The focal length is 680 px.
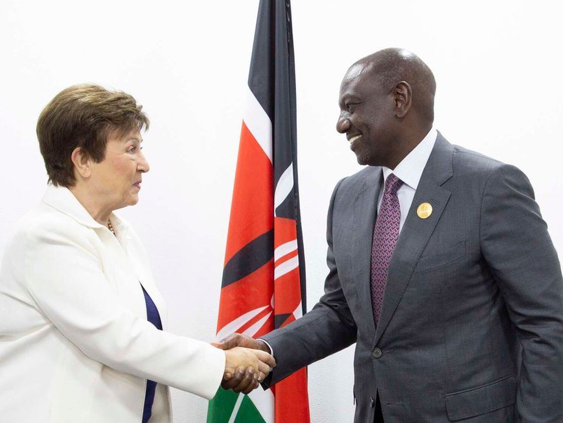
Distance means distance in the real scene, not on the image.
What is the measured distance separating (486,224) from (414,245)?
0.61ft

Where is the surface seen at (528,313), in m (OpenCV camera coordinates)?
(0.60, 0.25, 1.66)

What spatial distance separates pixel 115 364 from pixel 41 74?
1.83 metres

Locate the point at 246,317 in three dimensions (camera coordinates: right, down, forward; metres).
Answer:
(-0.15, 0.45, 2.89)

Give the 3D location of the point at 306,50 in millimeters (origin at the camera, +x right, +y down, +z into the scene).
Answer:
(129, -822, 3503)

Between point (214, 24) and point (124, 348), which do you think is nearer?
point (124, 348)

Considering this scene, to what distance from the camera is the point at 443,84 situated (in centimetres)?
335

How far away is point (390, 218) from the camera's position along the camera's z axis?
6.20ft

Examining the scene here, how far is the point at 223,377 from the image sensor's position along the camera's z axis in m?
2.05

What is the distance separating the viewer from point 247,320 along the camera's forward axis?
2892 millimetres

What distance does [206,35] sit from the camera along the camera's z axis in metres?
3.44

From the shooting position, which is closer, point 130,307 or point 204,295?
point 130,307

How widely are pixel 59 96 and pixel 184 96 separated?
4.90 feet

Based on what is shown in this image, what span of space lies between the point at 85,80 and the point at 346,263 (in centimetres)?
185

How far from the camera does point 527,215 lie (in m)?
1.67

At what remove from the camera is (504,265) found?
5.44 ft

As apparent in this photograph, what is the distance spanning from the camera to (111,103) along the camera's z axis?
196 centimetres

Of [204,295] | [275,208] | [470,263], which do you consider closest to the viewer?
[470,263]

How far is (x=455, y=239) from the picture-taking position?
1.72 meters

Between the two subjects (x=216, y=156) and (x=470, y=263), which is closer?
(x=470, y=263)

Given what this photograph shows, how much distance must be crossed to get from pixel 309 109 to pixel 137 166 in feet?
5.31

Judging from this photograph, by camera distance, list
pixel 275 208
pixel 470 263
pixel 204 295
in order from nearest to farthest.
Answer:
pixel 470 263 → pixel 275 208 → pixel 204 295

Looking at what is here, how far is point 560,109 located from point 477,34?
1.74 ft
